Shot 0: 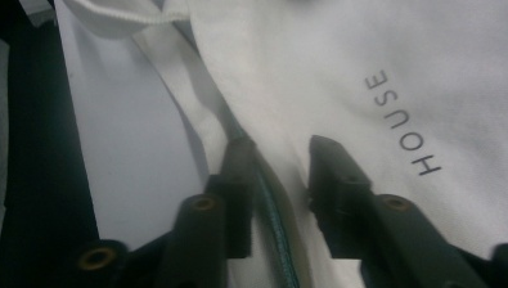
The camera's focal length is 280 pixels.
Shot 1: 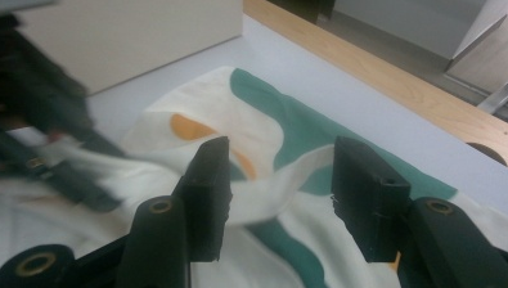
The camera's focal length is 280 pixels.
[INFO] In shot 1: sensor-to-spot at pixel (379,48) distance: 157.7 cm
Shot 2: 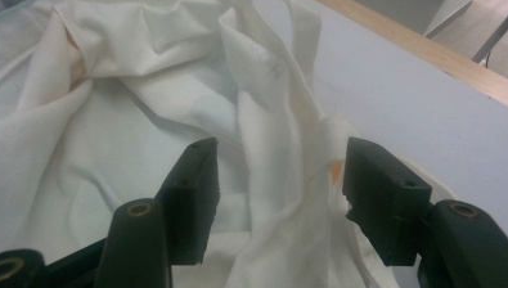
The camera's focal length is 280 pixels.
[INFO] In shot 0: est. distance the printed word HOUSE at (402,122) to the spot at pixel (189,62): 11.5 cm
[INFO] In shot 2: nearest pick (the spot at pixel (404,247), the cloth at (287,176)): the spot at pixel (404,247)
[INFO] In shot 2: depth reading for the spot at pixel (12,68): 19.5 cm
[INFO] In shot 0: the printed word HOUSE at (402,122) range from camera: 14.3 cm
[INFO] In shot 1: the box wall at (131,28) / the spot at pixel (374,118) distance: 29.1 cm
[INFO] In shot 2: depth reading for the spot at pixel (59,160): 19.8 cm
